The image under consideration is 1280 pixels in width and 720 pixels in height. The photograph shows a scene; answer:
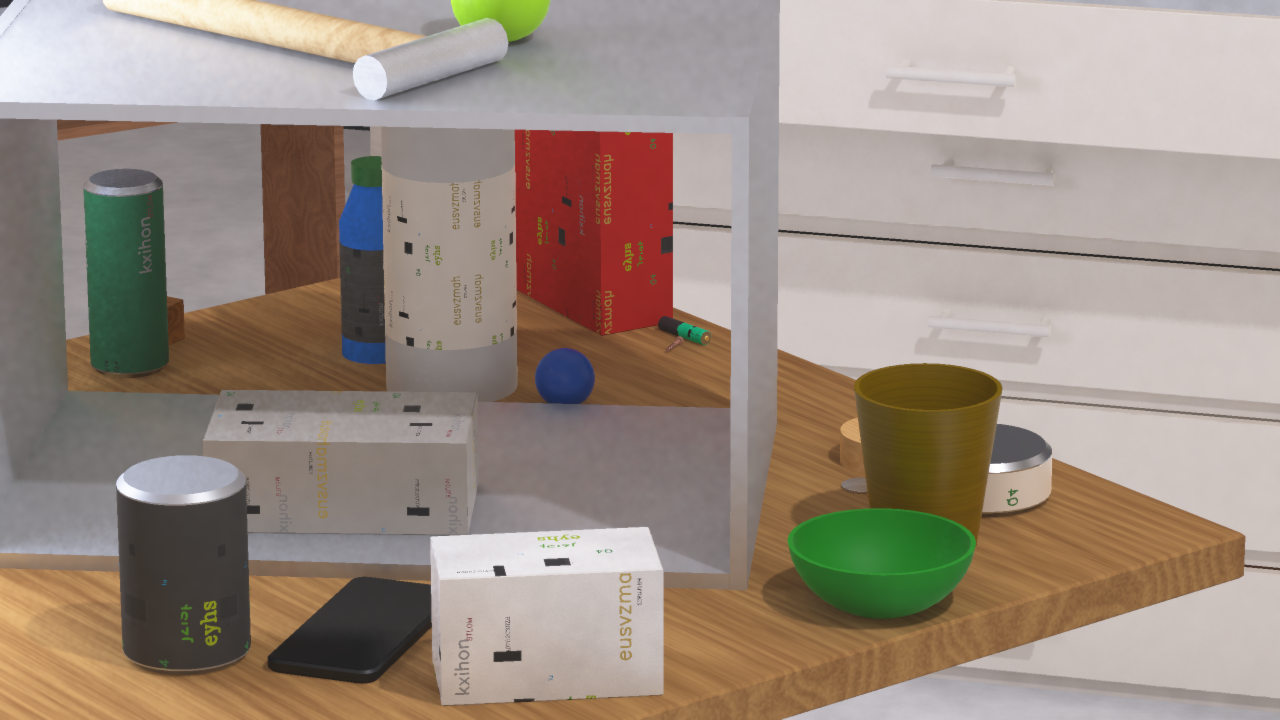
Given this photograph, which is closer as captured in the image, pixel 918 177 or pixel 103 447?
pixel 103 447

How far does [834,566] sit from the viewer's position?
293.7 centimetres

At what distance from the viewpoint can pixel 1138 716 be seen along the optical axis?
14.583 feet

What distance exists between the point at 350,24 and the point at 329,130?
1.559 meters

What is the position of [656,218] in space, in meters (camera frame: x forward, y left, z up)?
(3.388, -0.011, 0.098)

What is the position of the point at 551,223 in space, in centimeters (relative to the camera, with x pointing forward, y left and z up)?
(342.7, 6.2, 9.5)

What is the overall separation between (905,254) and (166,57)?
1.523m

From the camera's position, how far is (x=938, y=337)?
4.414 metres

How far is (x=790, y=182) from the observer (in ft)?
14.453

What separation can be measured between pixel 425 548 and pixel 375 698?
0.697ft

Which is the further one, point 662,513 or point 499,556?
point 662,513

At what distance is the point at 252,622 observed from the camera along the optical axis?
2888 millimetres

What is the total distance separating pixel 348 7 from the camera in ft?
10.116

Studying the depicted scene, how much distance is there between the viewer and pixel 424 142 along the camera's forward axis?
3195mm

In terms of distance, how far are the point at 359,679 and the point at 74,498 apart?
0.339 metres

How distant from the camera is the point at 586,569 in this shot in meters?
2.754

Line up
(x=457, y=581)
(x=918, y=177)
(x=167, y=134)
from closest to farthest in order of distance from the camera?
(x=457, y=581), (x=918, y=177), (x=167, y=134)
